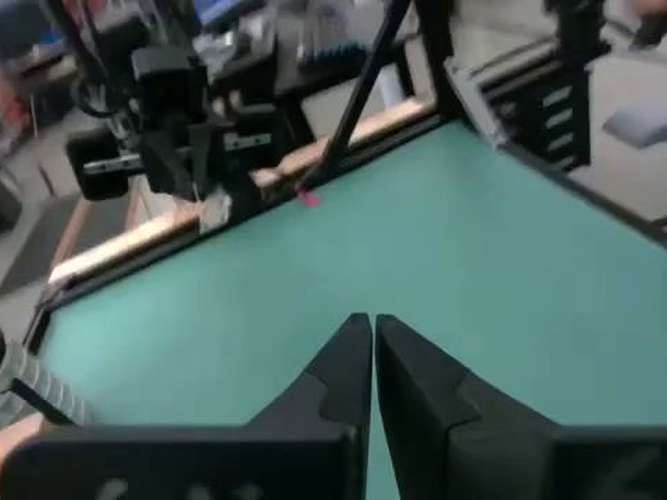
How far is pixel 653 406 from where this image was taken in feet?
1.012

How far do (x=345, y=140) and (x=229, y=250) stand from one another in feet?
0.792

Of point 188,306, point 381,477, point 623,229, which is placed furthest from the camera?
point 188,306

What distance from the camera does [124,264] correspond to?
74.4 cm

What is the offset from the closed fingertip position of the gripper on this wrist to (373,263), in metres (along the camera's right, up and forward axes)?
(0.037, 0.004, 0.423)

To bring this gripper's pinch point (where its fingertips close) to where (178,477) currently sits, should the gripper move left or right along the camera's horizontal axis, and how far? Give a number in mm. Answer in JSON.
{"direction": "left", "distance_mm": 22}

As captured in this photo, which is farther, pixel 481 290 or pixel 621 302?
pixel 481 290

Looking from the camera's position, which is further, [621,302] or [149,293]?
[149,293]

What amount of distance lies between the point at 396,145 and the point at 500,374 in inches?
17.55

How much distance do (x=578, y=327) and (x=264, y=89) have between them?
86.1cm

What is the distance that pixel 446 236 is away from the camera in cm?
52.2

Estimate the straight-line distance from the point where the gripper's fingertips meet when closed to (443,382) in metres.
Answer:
0.040

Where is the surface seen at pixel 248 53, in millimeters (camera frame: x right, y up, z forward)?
(-194, 445, 1019)

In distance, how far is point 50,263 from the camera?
2.953 metres

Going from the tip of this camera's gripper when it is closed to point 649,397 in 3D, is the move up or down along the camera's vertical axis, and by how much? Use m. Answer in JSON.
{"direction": "down", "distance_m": 0.084}

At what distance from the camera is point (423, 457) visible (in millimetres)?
68

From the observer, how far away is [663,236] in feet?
1.353

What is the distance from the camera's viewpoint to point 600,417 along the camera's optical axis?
31.5 centimetres

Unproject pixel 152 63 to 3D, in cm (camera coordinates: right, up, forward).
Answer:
(-15.5, 15.9, 38.2)

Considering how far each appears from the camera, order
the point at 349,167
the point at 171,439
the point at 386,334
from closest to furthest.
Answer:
1. the point at 171,439
2. the point at 386,334
3. the point at 349,167

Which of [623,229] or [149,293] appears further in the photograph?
[149,293]

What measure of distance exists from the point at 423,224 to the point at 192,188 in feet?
0.960

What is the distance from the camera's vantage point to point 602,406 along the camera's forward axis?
0.320 metres

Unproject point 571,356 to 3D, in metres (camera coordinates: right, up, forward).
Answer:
(0.190, -0.085, 0.358)

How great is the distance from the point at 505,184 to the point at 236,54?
74.5 centimetres

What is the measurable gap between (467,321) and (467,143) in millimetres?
334

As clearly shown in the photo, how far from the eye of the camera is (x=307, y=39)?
3.774 feet
